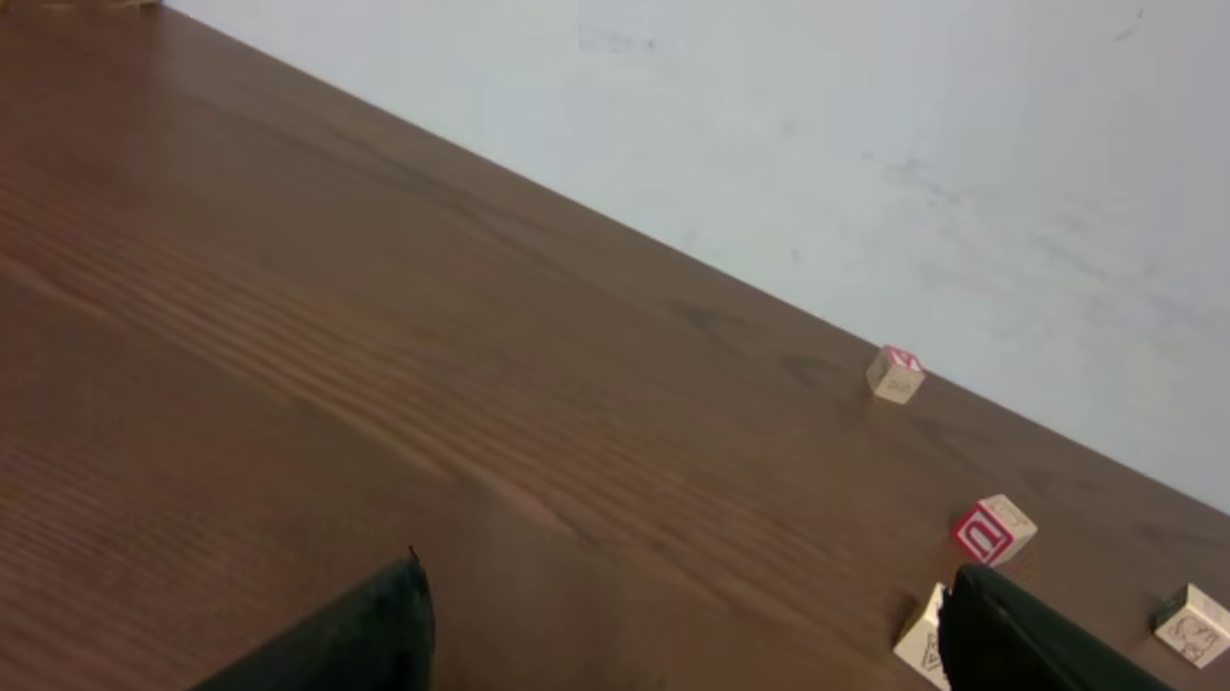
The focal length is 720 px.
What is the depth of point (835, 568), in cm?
36.6
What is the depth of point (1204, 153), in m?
0.508
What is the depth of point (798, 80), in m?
0.529
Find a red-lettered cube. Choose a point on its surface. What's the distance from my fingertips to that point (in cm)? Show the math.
Where the fingertips would meet: pixel (682, 600), depth ~ 9.5 cm
Red-lettered cube: pixel (997, 530), depth ~ 41.3 cm
Forward = object depth - fingertip depth = 41.3 - 9.5 = 31.8 cm
Right of the fingertips ~ 17.9 cm
Down from the fingertips ~ 7.3 cm
Total distance = sqrt(forward**2 + right**2 + down**2) = sqrt(31.8**2 + 17.9**2 + 7.3**2) = 37.2 cm
